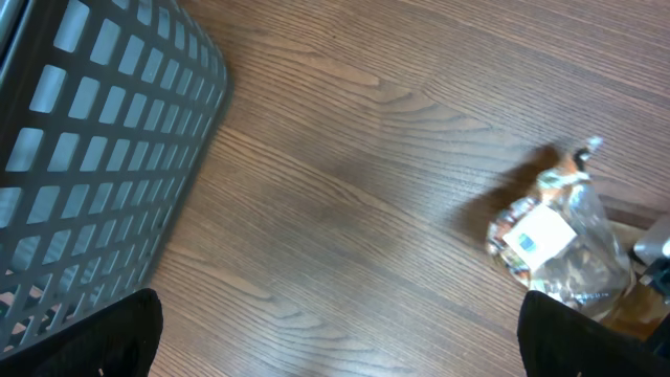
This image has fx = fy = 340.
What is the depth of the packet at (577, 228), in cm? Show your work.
Physical span ≈ 12.9 cm
Edge pixels: (534, 185), (632, 283)
Span in pixels = √((632 − 534)² + (283 − 185)²) = 139 px
Distance from the camera = focal length × physical span ÷ span in pixels = 340 × 12.9 ÷ 139 = 31.6 cm
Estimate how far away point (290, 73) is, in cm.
40.0
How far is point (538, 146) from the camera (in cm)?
35.9
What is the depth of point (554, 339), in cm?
7.7
